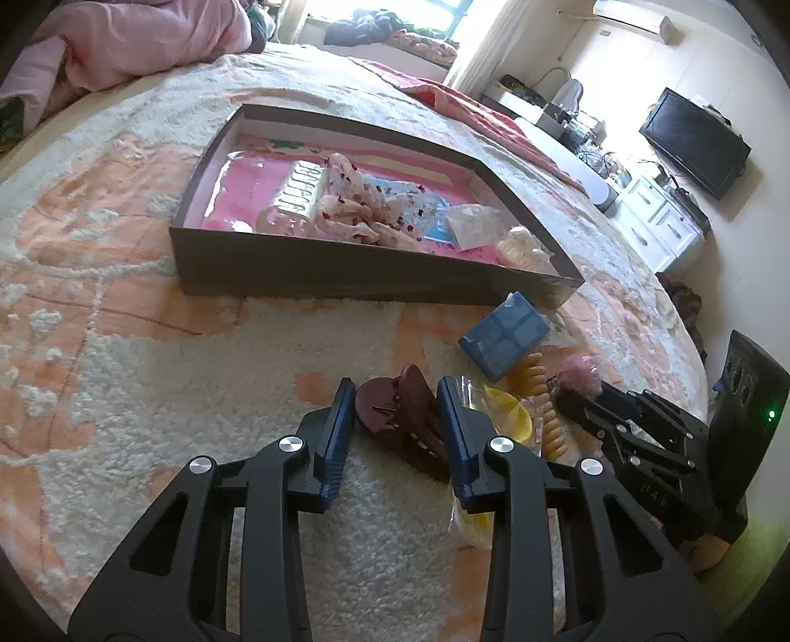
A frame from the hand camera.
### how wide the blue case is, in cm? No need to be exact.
3

